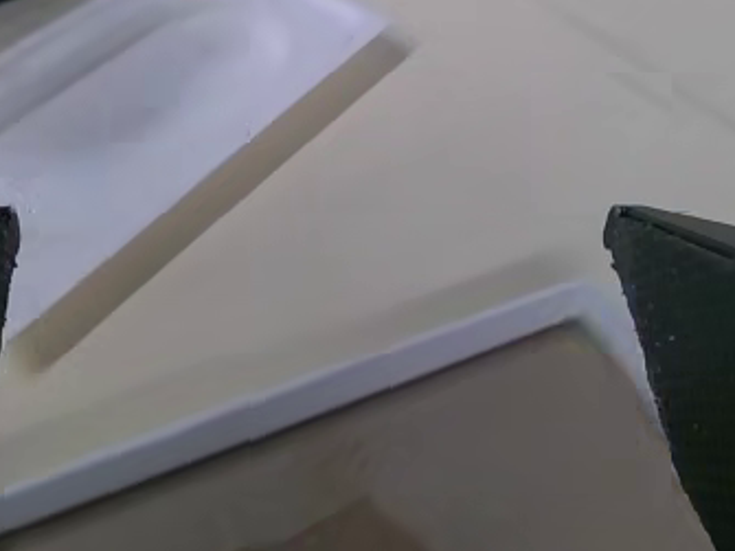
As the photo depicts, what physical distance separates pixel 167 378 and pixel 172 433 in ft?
0.048

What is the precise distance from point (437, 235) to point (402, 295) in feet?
0.072

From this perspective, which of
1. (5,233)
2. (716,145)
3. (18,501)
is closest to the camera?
(5,233)

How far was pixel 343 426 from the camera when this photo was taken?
201mm

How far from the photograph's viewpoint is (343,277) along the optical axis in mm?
224

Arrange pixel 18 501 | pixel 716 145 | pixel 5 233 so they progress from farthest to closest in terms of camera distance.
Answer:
pixel 716 145, pixel 18 501, pixel 5 233

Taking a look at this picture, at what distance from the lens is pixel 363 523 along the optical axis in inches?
7.38

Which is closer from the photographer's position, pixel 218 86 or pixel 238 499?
pixel 238 499

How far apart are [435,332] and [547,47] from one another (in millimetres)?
114

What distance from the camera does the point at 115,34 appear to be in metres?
0.270

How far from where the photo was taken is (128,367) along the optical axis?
0.673ft

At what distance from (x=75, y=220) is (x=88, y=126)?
0.034 m

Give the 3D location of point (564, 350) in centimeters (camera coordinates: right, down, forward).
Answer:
(4.6, 1.7, 21.6)

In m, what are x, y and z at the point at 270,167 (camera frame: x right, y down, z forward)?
(-0.027, -0.031, 0.244)

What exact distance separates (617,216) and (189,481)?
119mm

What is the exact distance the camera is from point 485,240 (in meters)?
0.233

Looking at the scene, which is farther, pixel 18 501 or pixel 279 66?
pixel 279 66

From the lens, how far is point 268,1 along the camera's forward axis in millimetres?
283

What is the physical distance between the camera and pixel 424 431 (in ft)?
0.659

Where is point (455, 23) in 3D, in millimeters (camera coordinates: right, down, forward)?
(29, -82, 282)

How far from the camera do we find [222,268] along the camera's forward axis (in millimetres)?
224

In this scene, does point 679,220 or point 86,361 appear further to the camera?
point 86,361

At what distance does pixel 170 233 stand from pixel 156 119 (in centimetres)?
4.2
